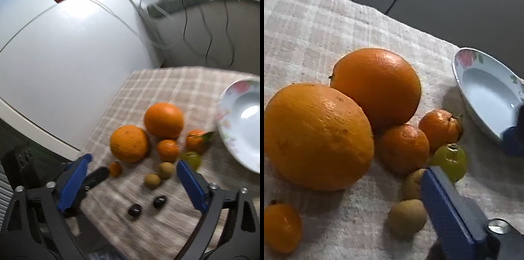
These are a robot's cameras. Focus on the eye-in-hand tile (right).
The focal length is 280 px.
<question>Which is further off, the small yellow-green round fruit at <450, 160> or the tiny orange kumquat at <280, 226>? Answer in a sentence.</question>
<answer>Of the two, the small yellow-green round fruit at <450, 160> and the tiny orange kumquat at <280, 226>, the farther is the small yellow-green round fruit.</answer>
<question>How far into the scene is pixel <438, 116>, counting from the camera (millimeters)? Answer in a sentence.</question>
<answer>Pixel <438, 116> appears at a camera distance of 252 millimeters.</answer>
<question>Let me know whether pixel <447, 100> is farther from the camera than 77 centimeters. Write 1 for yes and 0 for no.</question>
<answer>0</answer>
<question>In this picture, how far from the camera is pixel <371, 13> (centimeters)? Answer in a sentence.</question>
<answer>Pixel <371, 13> sits 36.9 centimeters from the camera.</answer>
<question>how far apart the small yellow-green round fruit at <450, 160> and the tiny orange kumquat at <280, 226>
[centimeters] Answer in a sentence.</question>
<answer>The tiny orange kumquat at <280, 226> lies at a distance from the small yellow-green round fruit at <450, 160> of about 14.4 centimeters.</answer>
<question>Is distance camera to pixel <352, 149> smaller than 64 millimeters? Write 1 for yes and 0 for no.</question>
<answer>0</answer>
